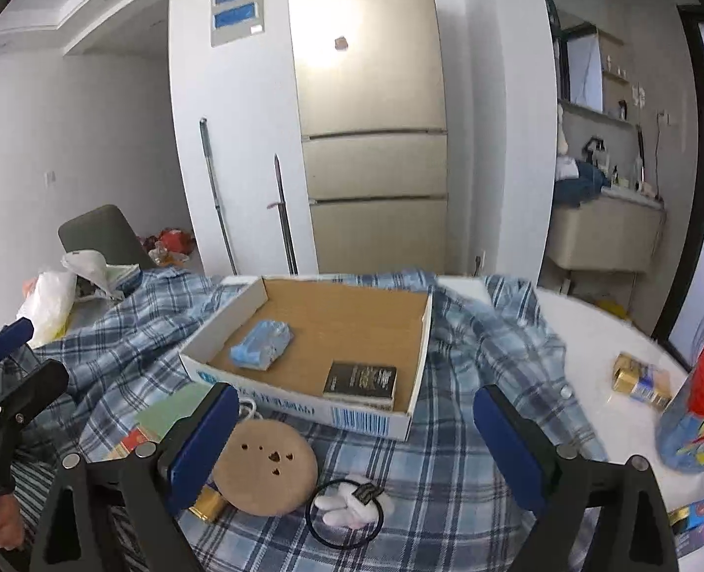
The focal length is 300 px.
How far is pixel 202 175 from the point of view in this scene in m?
1.603

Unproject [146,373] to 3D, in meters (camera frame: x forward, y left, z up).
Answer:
(0.315, 0.266, -0.109)

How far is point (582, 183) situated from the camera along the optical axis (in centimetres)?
95.3

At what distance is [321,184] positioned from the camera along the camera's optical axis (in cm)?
109.1

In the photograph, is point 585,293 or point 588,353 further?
point 585,293

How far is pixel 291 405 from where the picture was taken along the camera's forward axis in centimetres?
24.8

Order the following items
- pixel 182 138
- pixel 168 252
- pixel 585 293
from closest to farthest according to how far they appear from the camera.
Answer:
pixel 182 138 → pixel 585 293 → pixel 168 252

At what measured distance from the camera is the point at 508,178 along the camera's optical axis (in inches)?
41.65

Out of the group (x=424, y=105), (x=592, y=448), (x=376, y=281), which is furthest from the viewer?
(x=424, y=105)

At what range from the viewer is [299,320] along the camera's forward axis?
396 millimetres

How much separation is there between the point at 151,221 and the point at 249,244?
1.813 metres

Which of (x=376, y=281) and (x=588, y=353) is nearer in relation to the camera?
(x=588, y=353)

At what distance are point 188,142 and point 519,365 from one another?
6.398ft

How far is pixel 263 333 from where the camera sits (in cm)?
32.7

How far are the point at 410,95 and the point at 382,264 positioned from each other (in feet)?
2.199

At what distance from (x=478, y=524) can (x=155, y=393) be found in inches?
13.99

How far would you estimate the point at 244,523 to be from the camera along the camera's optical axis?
0.548ft

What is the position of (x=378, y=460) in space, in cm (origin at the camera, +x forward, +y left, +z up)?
(21.8, -2.2, -14.2)

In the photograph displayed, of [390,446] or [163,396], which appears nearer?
[390,446]

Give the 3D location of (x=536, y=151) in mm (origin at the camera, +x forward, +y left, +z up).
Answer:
(979, -741, 554)

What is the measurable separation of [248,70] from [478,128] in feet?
4.115

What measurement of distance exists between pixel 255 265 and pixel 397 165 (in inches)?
46.95

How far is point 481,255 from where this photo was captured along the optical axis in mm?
1450
